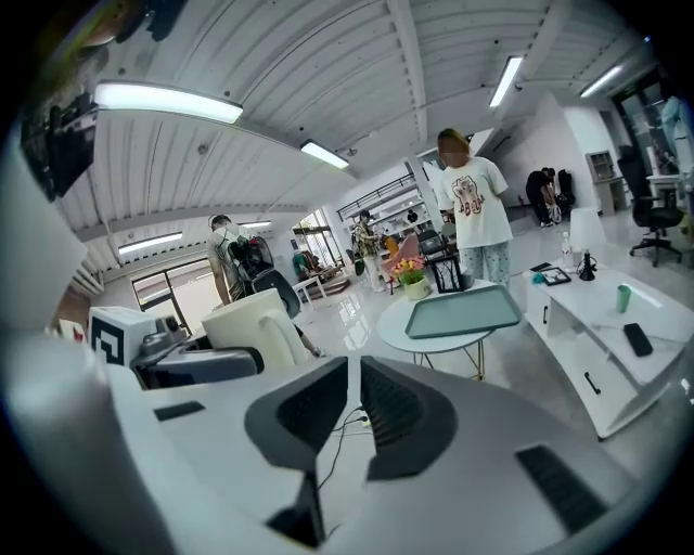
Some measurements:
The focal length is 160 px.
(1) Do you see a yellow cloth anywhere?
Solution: no
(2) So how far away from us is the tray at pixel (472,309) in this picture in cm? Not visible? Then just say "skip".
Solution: 45 cm
